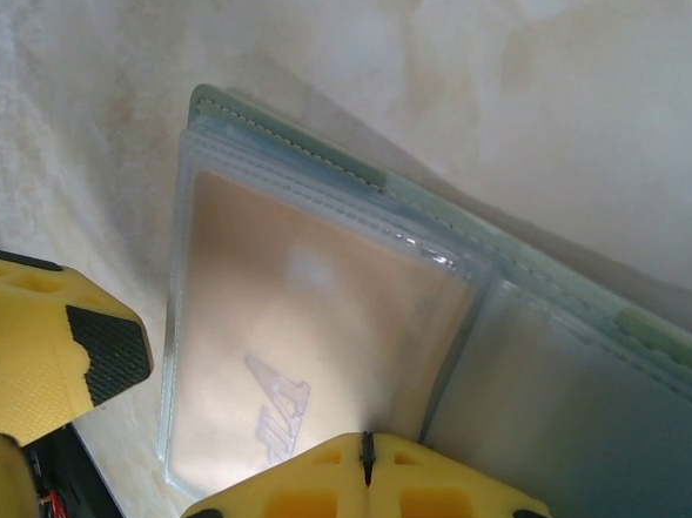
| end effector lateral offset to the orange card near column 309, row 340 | 0.5 inches left. |
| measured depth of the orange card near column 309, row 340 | 3.7 inches. |
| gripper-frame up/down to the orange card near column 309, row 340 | 0.8 inches up. |
